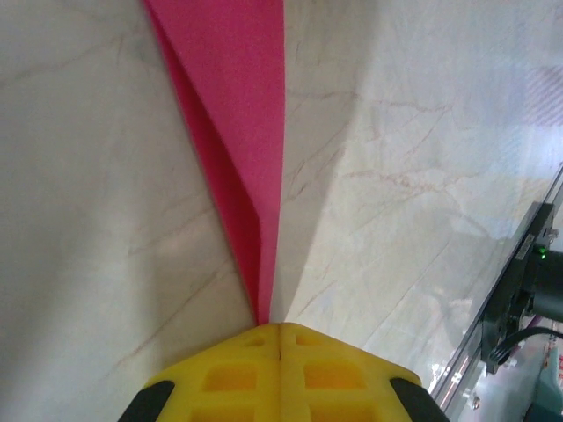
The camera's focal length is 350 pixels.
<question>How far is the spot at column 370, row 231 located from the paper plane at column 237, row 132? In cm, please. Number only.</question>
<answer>7.0</answer>
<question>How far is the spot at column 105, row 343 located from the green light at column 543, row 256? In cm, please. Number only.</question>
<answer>37.0</answer>
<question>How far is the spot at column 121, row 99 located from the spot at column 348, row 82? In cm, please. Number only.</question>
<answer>6.6</answer>
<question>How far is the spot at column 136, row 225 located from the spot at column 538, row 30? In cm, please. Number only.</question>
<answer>30.2</answer>
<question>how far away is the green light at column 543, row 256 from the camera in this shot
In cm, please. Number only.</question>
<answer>31.1</answer>
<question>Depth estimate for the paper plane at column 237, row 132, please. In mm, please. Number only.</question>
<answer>73</answer>
